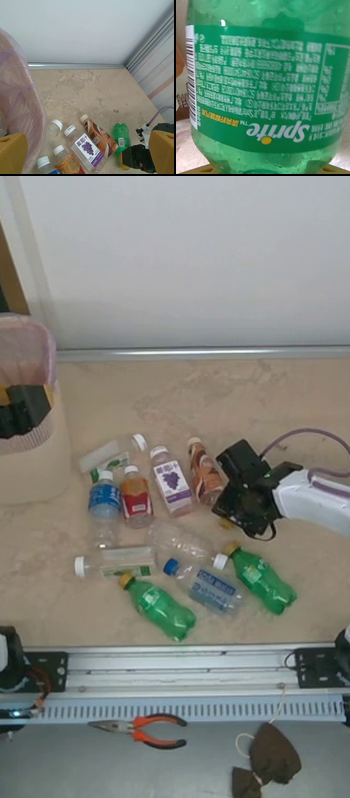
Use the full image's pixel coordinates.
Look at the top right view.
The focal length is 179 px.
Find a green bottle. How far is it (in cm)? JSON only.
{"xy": [272, 87], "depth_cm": 4.6}
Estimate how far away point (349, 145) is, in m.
0.10
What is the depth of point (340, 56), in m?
0.05
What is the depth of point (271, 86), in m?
0.04
